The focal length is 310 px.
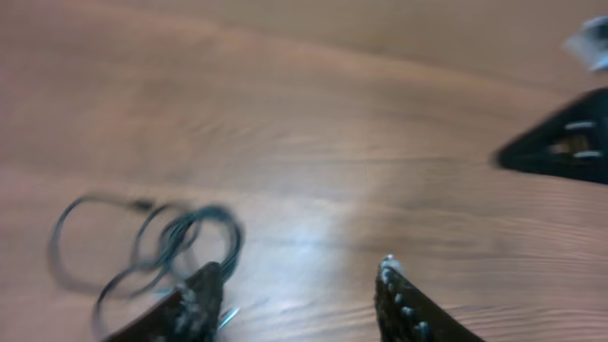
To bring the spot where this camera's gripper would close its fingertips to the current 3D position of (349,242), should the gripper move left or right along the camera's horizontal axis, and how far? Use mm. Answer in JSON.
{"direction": "right", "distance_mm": 75}

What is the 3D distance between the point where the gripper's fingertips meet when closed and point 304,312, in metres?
0.40

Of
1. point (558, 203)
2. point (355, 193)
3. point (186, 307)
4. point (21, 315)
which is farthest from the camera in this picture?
point (558, 203)

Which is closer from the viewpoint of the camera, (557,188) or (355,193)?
(355,193)

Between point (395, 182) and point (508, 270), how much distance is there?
260 millimetres

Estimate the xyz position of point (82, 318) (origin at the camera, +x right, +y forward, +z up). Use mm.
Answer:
(-288, 395, -190)

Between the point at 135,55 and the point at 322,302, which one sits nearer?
the point at 322,302

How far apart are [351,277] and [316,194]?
0.15m

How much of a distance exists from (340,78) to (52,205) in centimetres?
54.8

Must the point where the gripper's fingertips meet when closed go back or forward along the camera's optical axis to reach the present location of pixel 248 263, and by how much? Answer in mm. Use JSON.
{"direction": "forward", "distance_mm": 372}

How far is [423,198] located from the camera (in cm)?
58.3

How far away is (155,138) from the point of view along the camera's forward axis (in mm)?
512

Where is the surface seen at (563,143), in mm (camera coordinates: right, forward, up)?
(195, 230, 21)

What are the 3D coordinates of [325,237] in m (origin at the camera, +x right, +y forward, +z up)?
(0.034, 0.510, -0.110)

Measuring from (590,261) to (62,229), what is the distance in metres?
0.94

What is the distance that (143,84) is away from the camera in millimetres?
547

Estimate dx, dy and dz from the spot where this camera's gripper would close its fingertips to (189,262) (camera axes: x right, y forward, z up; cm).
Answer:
(-16.7, 35.4, -9.9)

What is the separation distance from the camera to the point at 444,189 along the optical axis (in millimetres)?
602

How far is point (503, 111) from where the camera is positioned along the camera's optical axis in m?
0.73

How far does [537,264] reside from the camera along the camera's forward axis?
0.58 metres

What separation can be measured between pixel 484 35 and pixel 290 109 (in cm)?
46.5

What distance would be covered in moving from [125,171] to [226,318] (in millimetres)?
272

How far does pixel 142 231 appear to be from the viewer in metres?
0.45

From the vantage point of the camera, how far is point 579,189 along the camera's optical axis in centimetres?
68.5

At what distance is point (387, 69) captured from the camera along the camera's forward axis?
27.49 inches

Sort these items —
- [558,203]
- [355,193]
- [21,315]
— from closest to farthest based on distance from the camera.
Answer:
[21,315] < [355,193] < [558,203]

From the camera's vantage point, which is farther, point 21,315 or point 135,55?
point 135,55
